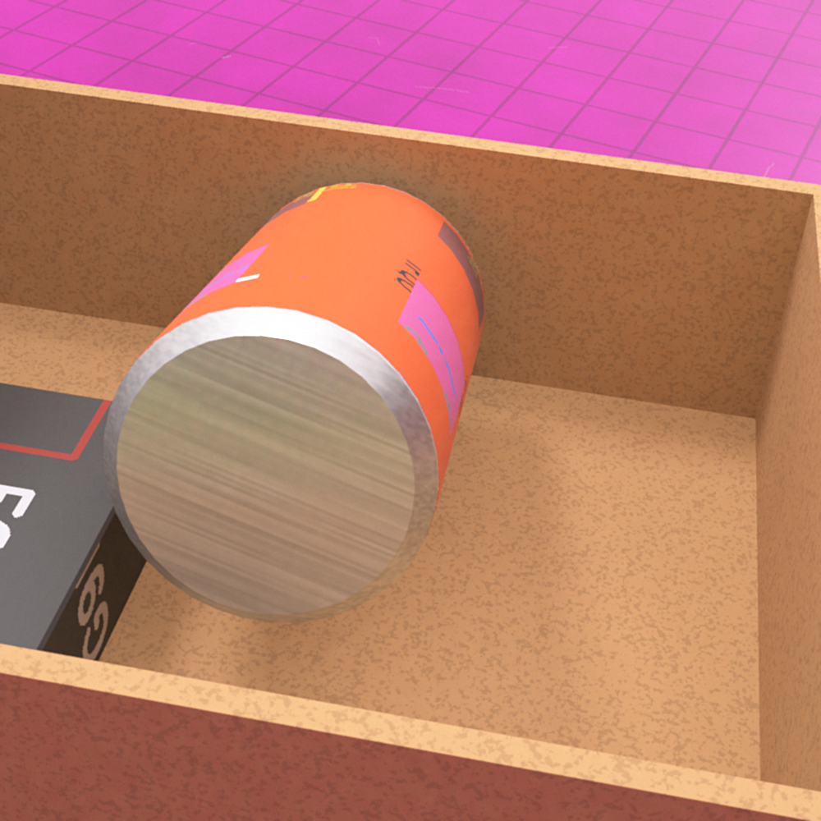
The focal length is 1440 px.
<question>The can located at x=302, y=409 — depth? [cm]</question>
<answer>26.8 centimetres</answer>
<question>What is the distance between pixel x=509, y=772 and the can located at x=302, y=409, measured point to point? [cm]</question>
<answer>8.3 centimetres</answer>
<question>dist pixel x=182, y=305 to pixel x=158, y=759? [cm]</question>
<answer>20.9 centimetres</answer>
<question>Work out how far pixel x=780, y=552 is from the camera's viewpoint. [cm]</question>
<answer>32.6 centimetres</answer>
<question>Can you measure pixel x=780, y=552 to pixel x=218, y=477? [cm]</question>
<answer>13.2 centimetres</answer>
